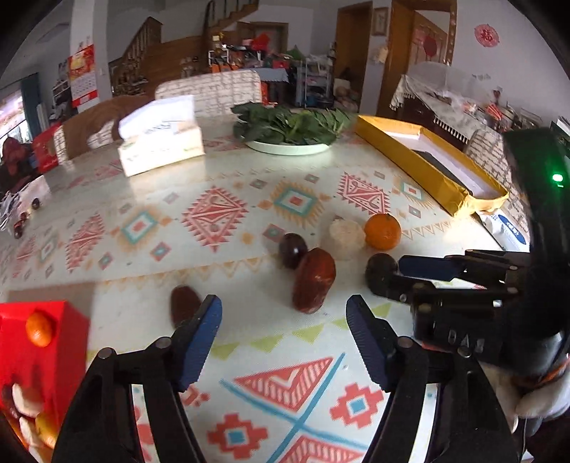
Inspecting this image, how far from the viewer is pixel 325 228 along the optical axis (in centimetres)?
21.7

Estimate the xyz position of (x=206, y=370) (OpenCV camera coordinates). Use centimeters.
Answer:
(-5.1, 8.6, 12.0)

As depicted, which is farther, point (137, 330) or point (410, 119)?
point (410, 119)

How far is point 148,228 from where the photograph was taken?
0.207m

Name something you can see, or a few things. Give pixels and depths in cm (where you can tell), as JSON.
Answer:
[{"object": "smaller red date", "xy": [184, 306], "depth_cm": 12.6}, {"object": "blue-and-white packet", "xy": [506, 228]}, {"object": "red tray", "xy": [43, 353]}, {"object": "dark plum", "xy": [293, 249], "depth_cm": 17.0}, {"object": "pale round fruit", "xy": [346, 233], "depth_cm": 17.9}, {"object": "large red date", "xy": [314, 280], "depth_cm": 14.7}]

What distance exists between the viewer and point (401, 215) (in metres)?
0.239

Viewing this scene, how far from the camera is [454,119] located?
0.912 metres

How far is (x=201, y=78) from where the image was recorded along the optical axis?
60.3 centimetres

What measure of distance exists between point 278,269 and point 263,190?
0.116 metres

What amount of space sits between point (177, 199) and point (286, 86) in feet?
13.385

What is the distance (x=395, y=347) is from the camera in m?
0.069

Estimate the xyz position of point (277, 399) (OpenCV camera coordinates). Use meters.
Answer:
(-0.004, 0.099, 0.110)

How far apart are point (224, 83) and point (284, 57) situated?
2149 mm

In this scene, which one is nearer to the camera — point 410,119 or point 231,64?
point 410,119

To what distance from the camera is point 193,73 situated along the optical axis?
229.6cm

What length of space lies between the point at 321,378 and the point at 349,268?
0.097m

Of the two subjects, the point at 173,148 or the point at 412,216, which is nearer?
the point at 412,216

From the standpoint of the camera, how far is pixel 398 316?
151 mm
